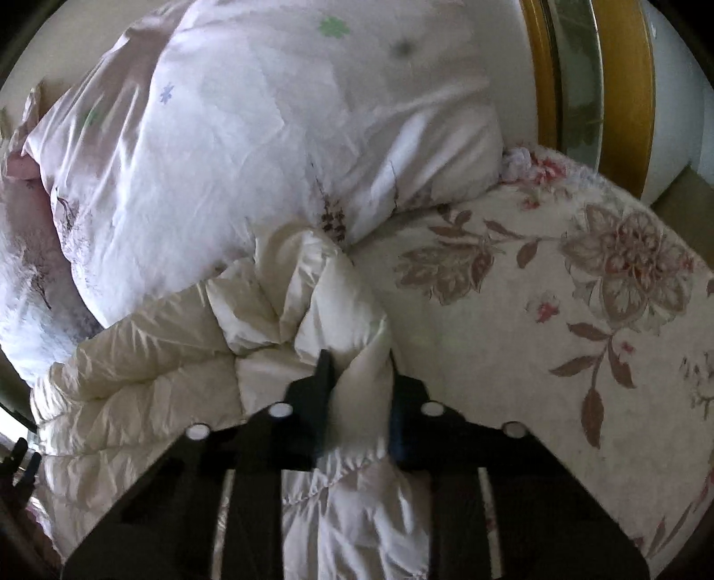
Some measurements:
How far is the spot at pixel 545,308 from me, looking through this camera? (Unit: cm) 15.9 cm
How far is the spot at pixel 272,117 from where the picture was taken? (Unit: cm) 14.3 cm
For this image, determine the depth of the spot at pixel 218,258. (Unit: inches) 7.6 in
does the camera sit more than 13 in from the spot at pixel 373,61 no
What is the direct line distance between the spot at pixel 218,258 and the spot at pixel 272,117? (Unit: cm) 11.3 cm
